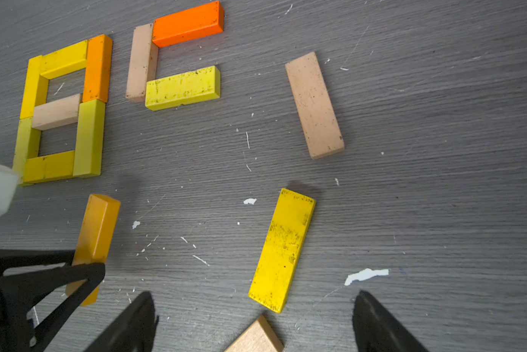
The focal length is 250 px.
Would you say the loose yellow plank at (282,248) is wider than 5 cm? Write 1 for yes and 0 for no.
0
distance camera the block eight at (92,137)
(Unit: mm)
317 mm.
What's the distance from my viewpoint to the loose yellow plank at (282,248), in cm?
21.4 cm.
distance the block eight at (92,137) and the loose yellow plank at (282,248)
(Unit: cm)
26.7 cm.
